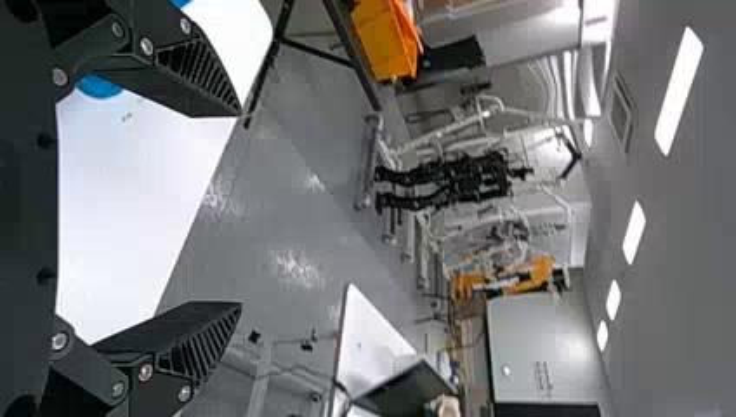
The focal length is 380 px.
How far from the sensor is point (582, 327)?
23.441ft

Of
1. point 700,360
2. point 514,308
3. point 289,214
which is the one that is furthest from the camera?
point 514,308

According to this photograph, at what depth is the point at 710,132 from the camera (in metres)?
3.01

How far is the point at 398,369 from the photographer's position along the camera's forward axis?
1.34 m

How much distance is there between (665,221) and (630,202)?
2.855 ft

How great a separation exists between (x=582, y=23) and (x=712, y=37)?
1.52 meters

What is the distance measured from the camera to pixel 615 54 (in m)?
4.43

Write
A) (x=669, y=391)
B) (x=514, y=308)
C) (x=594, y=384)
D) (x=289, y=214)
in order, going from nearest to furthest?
(x=289, y=214)
(x=669, y=391)
(x=594, y=384)
(x=514, y=308)

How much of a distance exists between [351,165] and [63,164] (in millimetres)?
2840

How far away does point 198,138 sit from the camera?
54.8 cm

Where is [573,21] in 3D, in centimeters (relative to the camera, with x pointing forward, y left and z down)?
(435.2, -233.7, -216.0)

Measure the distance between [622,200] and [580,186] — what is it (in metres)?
1.14

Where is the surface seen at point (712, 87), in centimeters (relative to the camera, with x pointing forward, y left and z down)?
(290.2, -263.3, -92.5)

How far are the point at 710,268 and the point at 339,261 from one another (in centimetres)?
330.1

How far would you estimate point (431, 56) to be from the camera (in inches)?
205.67

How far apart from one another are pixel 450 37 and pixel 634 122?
2517 mm

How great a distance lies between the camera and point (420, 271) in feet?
14.85

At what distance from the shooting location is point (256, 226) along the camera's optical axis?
192.7 cm

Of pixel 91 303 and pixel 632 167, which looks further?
pixel 632 167

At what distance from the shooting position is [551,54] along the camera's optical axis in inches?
179.26

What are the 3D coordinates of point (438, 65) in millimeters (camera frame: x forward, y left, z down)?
(5144, -891, -1941)

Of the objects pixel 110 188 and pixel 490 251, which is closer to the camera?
pixel 110 188

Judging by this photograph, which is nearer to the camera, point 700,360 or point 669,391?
point 700,360
